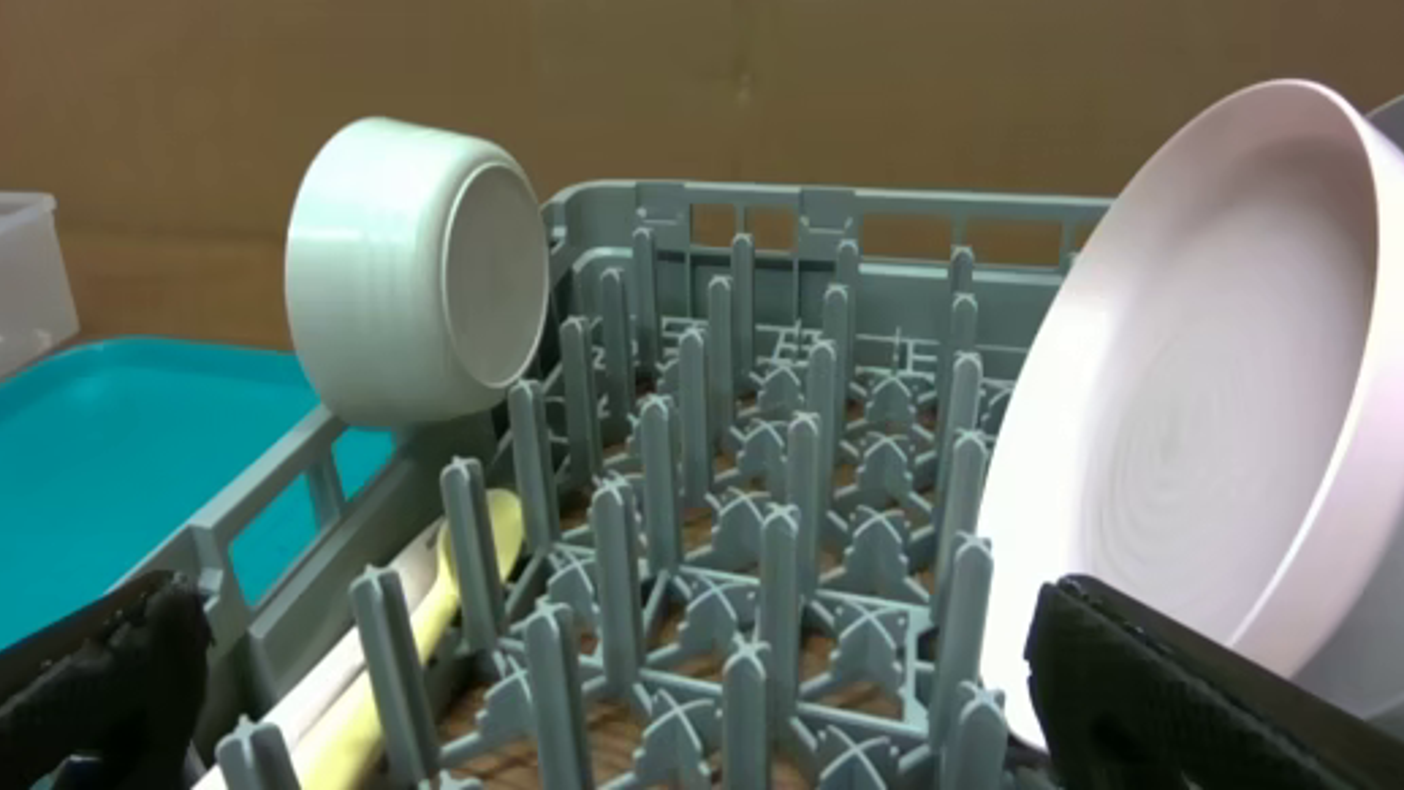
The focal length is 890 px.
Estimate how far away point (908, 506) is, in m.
0.377
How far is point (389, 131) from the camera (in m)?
0.309
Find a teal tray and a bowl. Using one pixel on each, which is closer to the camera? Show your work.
Teal tray: at (1, 517), depth ≈ 42.7 cm
Bowl: at (416, 234), depth ≈ 28.1 cm
Comparison: 28.1 < 42.7
Closer to the camera: bowl
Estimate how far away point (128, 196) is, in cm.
83.5
